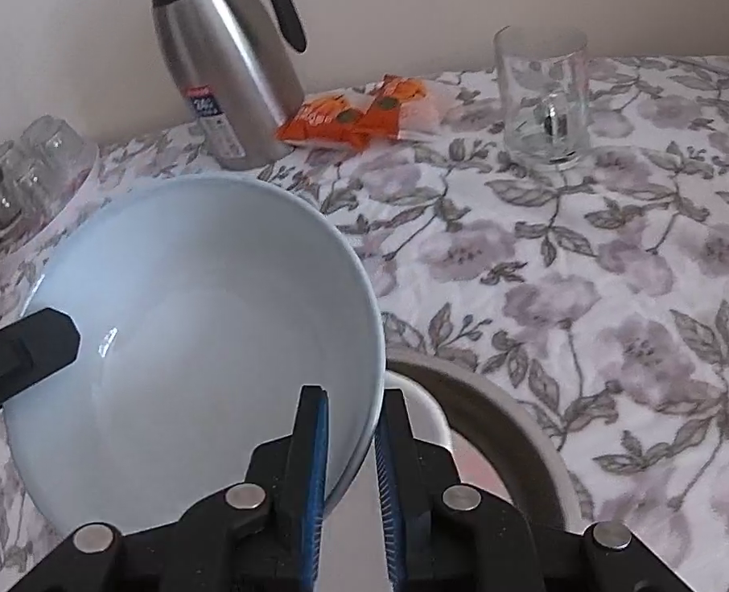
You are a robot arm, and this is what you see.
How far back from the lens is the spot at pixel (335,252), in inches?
Around 5.1 in
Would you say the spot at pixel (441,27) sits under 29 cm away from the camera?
No
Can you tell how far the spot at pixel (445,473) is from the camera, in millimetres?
Around 91 mm
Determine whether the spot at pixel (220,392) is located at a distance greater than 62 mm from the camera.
Yes
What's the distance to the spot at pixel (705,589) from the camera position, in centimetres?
Around 19.5 cm
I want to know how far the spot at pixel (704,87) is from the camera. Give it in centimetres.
Around 42.6 cm
